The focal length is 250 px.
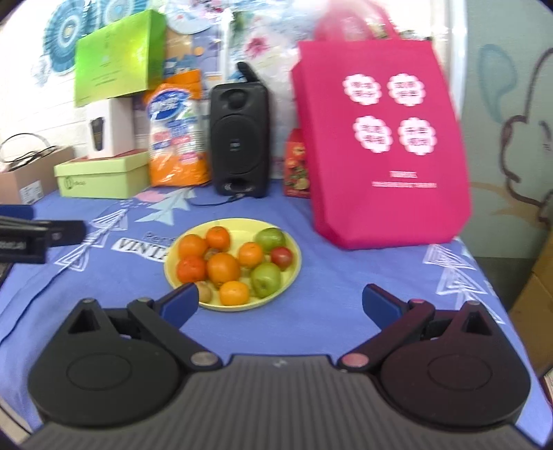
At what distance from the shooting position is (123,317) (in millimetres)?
72

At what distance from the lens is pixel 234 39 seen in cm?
47.4

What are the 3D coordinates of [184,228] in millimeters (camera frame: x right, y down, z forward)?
(-159, 11, 420)

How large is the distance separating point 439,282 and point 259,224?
288 millimetres

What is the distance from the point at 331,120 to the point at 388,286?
0.882 ft

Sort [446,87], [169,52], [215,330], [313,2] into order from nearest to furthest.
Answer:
1. [215,330]
2. [446,87]
3. [313,2]
4. [169,52]

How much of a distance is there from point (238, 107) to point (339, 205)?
10.51 inches

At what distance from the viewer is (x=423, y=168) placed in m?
0.393

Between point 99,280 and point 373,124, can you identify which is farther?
point 373,124

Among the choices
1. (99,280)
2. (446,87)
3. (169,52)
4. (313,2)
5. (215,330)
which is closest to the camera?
(215,330)

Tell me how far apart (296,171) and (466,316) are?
44.9 centimetres

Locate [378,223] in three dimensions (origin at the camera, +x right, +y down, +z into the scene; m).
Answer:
(0.153, 0.002, 0.370)

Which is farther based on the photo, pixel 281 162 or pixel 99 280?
pixel 281 162

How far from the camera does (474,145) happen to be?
1.662ft

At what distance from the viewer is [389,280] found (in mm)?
317

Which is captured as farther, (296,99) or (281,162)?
(281,162)

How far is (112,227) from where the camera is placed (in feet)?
1.337

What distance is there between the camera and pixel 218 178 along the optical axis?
20.16 inches

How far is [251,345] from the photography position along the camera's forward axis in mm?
233

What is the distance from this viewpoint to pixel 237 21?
0.451 m

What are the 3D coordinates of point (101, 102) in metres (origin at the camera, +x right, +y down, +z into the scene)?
(-0.424, -0.285, 0.461)

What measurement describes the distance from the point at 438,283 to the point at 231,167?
1.371ft

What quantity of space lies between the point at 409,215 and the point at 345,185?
12.1 centimetres
